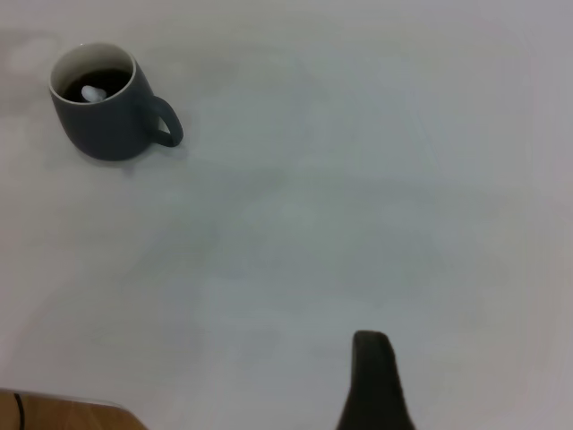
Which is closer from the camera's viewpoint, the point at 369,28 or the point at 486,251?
the point at 486,251

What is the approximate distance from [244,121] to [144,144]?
0.110 metres

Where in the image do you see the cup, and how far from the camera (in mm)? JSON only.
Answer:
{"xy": [103, 121], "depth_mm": 512}

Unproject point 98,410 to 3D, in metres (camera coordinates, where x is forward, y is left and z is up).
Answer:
(0.441, 0.147, -0.153)

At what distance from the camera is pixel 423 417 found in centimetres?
44.1

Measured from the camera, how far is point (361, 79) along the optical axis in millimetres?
625

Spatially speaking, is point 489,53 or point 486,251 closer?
point 486,251

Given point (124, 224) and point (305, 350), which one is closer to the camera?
point (305, 350)

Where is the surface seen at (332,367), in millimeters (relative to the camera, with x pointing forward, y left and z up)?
(461, -43, -125)

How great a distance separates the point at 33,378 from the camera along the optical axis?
454mm

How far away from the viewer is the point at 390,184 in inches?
21.78

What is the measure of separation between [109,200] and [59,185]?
2.15 inches

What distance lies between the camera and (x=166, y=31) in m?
0.661

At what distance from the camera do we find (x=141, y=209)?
1.766 ft

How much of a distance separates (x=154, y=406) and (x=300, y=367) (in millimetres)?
123

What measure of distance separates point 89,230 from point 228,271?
14.2 centimetres

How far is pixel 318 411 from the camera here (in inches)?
17.43

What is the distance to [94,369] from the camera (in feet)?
1.505
